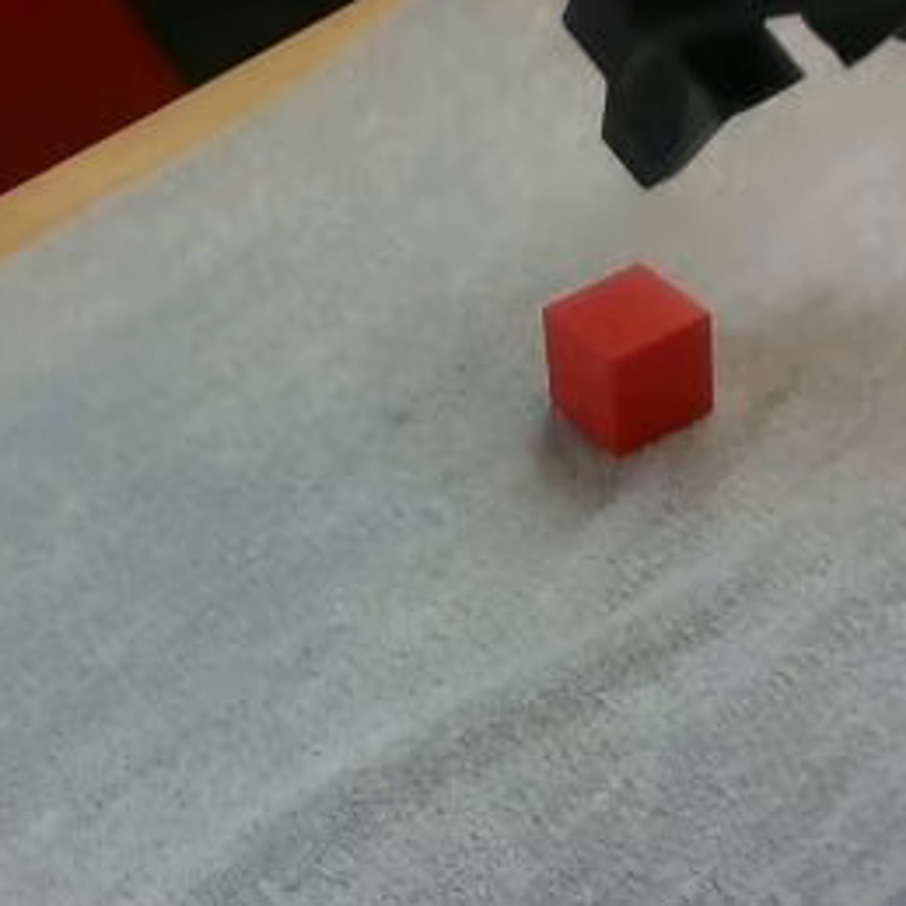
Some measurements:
Q1. How much is the width of the small red cube at (631, 337)?
A1. 53 mm.

Q2. How much distance separates the camera from the small red cube at (631, 337)?
A2. 629 mm.

